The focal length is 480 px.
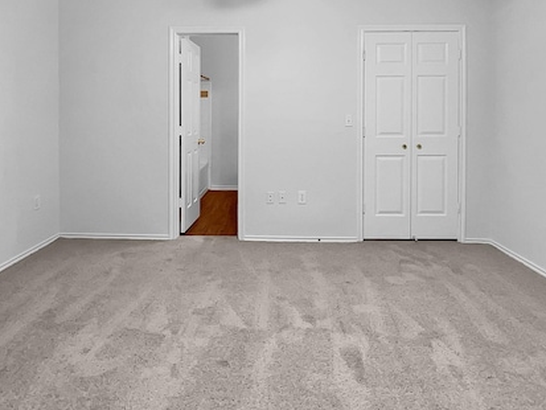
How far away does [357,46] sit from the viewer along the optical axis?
447cm

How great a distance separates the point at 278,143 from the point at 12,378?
10.1ft

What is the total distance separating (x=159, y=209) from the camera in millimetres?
4668

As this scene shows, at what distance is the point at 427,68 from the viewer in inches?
178

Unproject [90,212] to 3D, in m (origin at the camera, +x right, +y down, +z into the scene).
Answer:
(-1.78, 0.07, 4.67)

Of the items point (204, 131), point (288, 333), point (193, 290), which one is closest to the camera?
point (288, 333)

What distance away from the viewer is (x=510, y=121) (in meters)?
4.18

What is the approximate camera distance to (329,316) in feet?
9.38

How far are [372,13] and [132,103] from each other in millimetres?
2408

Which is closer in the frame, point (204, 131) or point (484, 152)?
point (484, 152)

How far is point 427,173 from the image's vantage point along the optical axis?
4644 mm

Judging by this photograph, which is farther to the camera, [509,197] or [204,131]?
[204,131]

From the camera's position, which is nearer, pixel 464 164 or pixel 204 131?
pixel 464 164

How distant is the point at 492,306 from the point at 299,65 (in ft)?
8.72

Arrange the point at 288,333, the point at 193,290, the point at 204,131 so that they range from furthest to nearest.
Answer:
the point at 204,131 → the point at 193,290 → the point at 288,333

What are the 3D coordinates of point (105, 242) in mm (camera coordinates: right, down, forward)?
(-1589, 351, 4554)

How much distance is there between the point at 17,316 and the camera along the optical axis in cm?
279

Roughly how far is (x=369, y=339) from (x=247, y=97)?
272 centimetres

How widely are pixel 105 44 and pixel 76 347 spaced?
309 cm

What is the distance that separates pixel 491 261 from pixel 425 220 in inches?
31.2

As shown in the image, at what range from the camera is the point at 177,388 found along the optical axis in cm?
206

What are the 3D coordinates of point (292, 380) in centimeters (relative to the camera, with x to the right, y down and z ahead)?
(8, 75, 213)

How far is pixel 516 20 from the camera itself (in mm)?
4005
